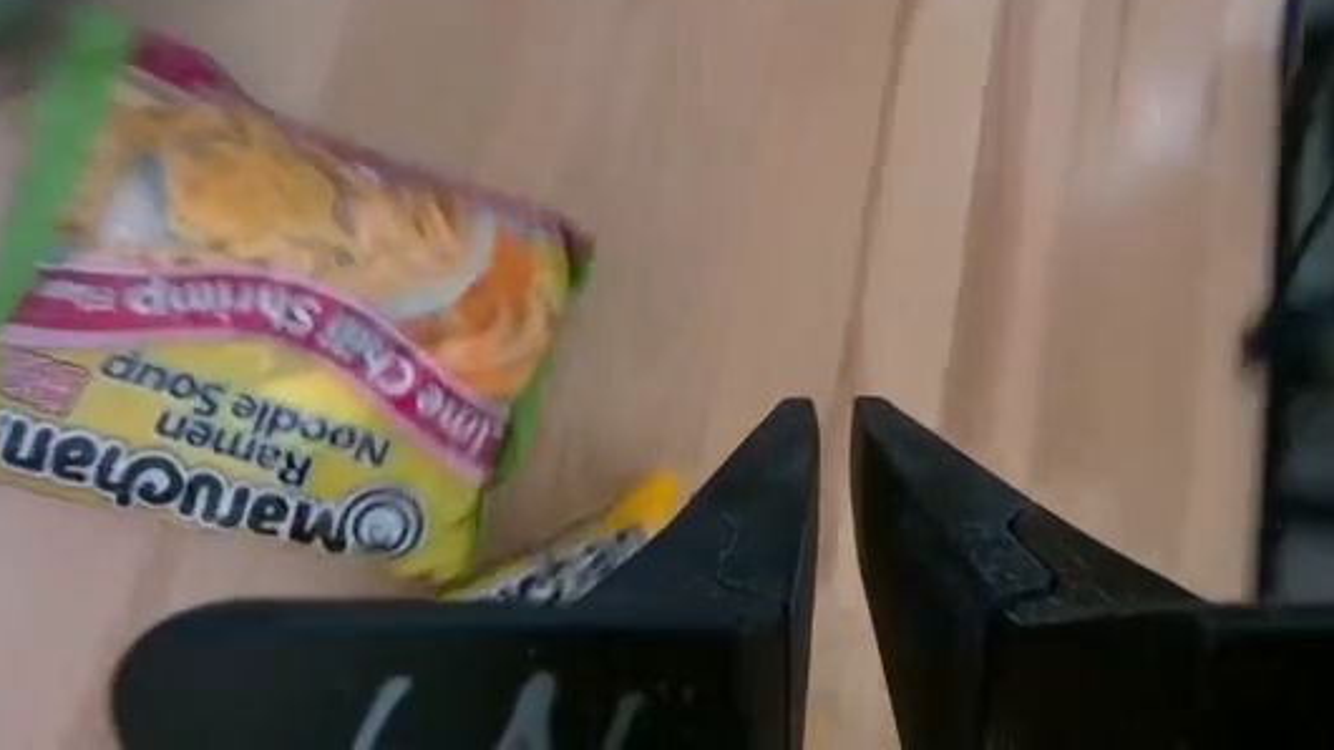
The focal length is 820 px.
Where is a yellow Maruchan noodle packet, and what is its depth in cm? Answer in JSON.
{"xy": [250, 346], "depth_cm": 20.2}
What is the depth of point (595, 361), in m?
0.267
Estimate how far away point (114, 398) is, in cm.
19.3
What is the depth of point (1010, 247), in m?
0.345
